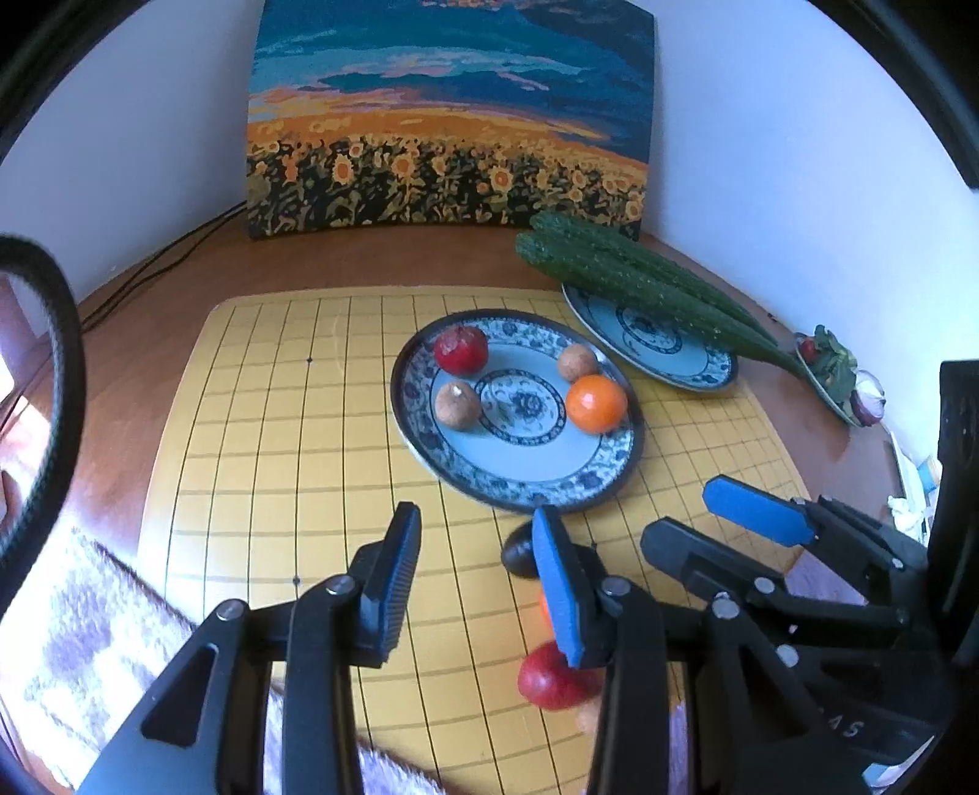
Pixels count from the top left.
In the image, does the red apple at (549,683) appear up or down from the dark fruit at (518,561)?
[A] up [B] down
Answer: [B]
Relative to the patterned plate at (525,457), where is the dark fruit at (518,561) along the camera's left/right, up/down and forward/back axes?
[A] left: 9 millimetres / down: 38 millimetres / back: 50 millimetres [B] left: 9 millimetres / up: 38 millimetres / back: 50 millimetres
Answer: [A]
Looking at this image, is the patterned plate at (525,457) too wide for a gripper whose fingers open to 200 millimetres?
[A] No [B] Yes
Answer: [A]
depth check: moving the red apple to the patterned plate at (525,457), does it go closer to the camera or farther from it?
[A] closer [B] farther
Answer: [B]
